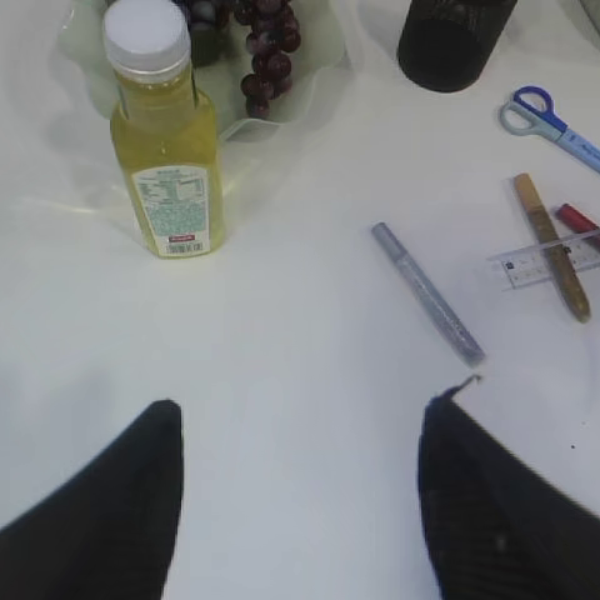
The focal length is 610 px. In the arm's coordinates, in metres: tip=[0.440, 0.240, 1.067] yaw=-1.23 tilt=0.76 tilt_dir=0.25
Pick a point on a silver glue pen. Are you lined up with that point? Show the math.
Silver glue pen: pixel (449, 325)
Where the gripper would land if lowered vertically: (254, 507)
Error right in the image ≈ 0.139 m
Error up in the image ≈ 0.126 m
Image right, in the arm's axes = (cos(yaw), sin(yaw)) = (cos(-1.23), sin(-1.23)) = (0.334, -0.942)
Image up, in the arm's axes = (-sin(yaw), cos(yaw)) = (0.942, 0.334)
Move = error right × image right + error up × image up = 0.139 × (0.334, -0.942) + 0.126 × (0.942, 0.334) = (0.165, -0.089) m
Target = tip + move = (0.440, 0.240) + (0.165, -0.089) = (0.605, 0.151) m
Distance to move = √(0.165² + (-0.089)²) = 0.187 m
Lined up (within 0.02 m)? 0.187 ≥ 0.02, so no
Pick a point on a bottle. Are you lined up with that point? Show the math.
Bottle: pixel (163, 130)
Where the gripper would land if lowered vertically: (254, 507)
Error right in the image ≈ -0.059 m
Error up in the image ≈ 0.182 m
Image right, in the arm's axes = (cos(yaw), sin(yaw)) = (cos(-1.23), sin(-1.23)) = (0.334, -0.942)
Image up, in the arm's axes = (-sin(yaw), cos(yaw)) = (0.942, 0.334)
Move = error right × image right + error up × image up = -0.059 × (0.334, -0.942) + 0.182 × (0.942, 0.334) = (0.152, 0.116) m
Target = tip + move = (0.440, 0.240) + (0.152, 0.116) = (0.592, 0.356) m
Distance to move = √(0.152² + 0.116²) = 0.191 m
Lined up (within 0.02 m)? 0.191 ≥ 0.02, so no
